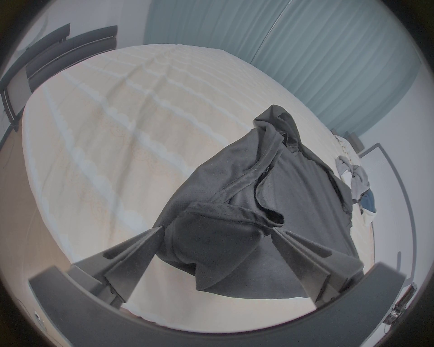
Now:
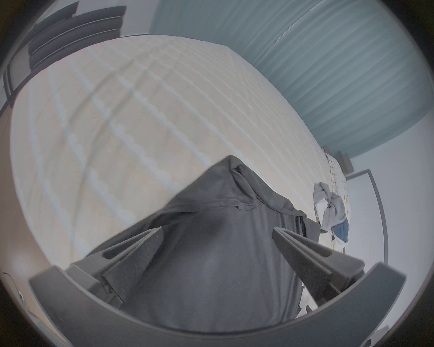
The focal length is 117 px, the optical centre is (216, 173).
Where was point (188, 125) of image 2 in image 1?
[225, 103]
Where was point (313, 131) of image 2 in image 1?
[318, 117]
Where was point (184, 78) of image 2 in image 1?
[205, 72]
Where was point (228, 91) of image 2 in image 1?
[243, 82]
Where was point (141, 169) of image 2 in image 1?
[197, 131]
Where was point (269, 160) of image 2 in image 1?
hidden
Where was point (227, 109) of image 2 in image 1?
[248, 94]
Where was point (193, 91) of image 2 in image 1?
[216, 81]
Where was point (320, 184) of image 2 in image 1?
[340, 157]
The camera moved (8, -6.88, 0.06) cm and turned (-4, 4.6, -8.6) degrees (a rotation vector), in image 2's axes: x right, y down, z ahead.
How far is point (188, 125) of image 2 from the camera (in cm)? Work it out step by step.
Same point in image 1: (225, 103)
Lens distortion: too large to triangulate
Depth by eye ≈ 22.2 cm
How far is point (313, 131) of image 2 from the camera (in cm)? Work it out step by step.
Same point in image 1: (318, 117)
Lens distortion: too large to triangulate
Depth by eye ≈ 112.3 cm
